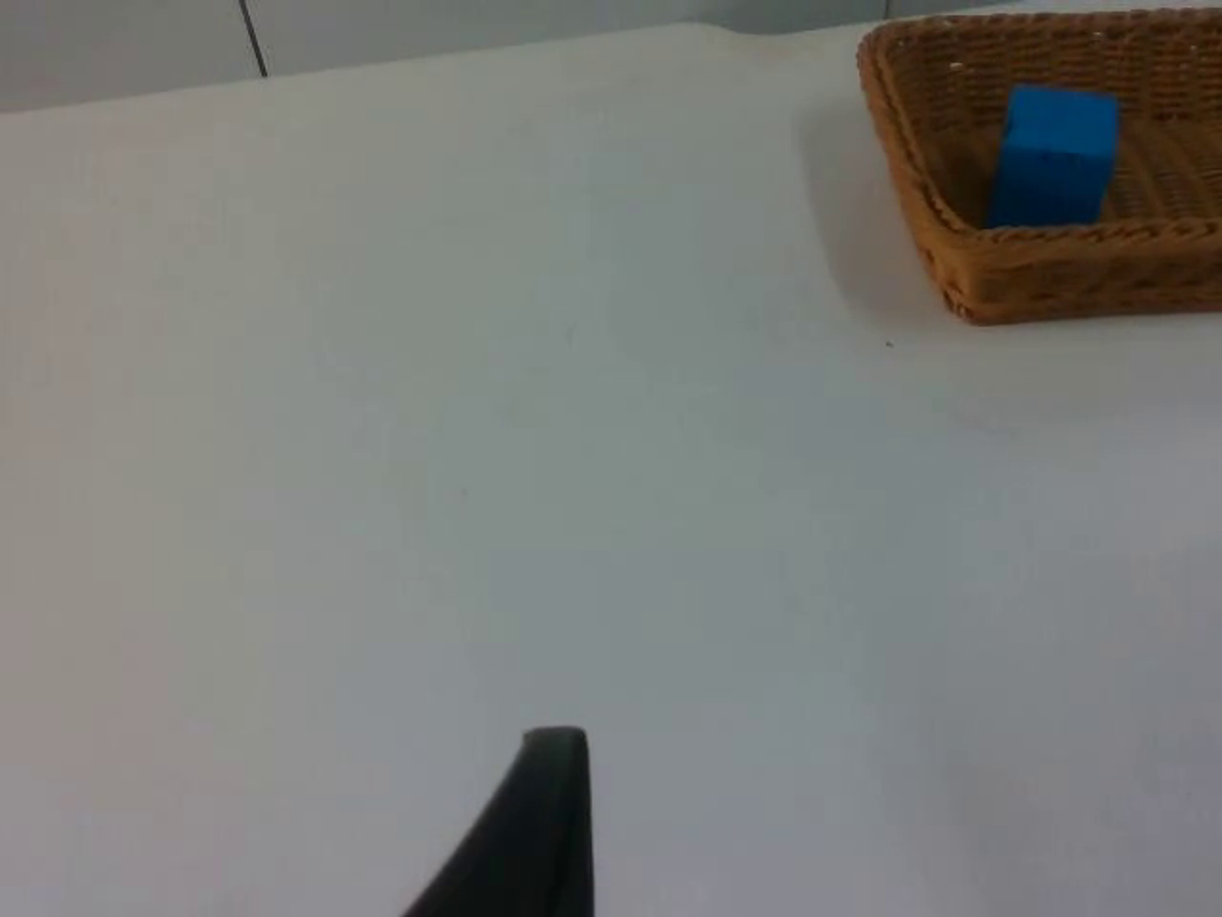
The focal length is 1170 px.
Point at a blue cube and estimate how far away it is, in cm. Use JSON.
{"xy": [1062, 132], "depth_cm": 53.8}
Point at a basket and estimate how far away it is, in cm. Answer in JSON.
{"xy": [940, 77], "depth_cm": 62.3}
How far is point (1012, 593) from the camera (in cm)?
45.8
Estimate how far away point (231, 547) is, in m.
0.486
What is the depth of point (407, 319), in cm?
57.5
